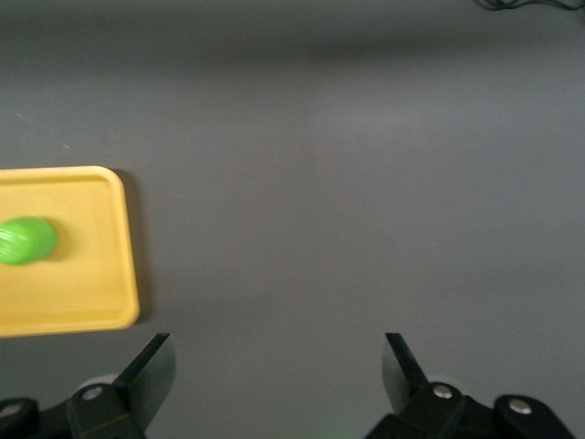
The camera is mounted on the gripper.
- From the camera, how far is the surface at [463, 38] (centimeters)? Round it. Leave out the unit.
= 57
- Can you tell how far the surface at [527, 75] is from the camera (centimeters)? Round it. Leave out the unit.
= 59
- How far off is the surface at [254, 330] from the surface at [212, 277] (centimeters)? Round it. Leave out the unit.
= 12
- camera to the surface at [254, 330] distance pls
Measure in centimeters. Round it. Leave out the unit.
= 62
- Quick one: depth of the surface at [212, 277] (centimeters)? Round it. Leave out the unit.
= 60
